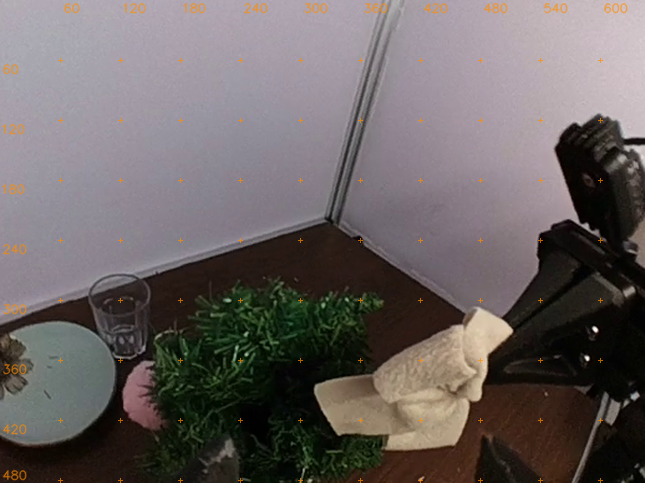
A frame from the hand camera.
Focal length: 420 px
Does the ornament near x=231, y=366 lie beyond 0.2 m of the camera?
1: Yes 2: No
1
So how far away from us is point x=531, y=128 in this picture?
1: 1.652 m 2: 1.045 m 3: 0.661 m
3
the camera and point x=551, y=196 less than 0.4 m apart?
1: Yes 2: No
2
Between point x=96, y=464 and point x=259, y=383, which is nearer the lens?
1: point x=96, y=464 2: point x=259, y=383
2
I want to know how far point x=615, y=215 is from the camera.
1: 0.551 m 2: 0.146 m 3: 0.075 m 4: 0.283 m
2
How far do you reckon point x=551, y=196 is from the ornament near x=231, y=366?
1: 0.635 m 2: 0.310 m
1
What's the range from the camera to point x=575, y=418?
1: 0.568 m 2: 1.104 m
1
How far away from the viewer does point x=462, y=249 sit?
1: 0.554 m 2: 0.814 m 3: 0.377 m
2
